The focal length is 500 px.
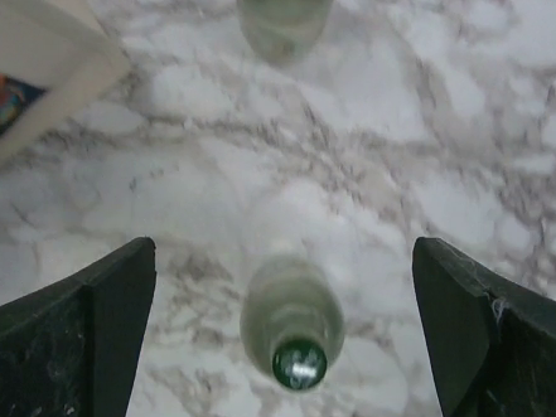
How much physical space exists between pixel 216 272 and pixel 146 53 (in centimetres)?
18.6

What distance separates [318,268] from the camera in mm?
411

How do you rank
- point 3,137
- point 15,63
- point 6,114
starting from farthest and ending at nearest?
point 3,137, point 6,114, point 15,63

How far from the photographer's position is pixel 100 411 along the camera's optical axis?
0.111 meters

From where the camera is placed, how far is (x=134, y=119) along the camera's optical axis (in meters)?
0.402

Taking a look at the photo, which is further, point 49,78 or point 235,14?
point 235,14

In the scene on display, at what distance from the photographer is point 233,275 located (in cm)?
41.0

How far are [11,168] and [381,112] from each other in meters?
0.300

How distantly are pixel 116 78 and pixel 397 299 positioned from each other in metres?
0.291

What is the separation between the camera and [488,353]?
9.0 centimetres

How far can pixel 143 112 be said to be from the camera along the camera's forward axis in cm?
40.2

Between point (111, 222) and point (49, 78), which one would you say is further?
point (111, 222)

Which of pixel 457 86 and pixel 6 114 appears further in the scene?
pixel 457 86

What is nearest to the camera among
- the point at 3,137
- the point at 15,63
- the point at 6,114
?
the point at 15,63

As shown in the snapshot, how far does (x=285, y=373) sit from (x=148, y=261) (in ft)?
0.403

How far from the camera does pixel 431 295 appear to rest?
12.9 centimetres

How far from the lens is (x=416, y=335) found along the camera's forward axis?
0.416 m

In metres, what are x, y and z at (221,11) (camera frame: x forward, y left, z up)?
(0.400, 0.046, 0.160)

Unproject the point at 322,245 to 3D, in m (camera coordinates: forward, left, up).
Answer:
(0.410, -0.037, -0.030)

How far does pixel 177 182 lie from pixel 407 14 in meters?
0.237

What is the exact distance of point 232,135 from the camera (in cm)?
40.5

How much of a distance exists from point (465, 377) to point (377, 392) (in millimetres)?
338

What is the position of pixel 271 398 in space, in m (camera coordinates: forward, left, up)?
(0.415, 0.005, -0.156)
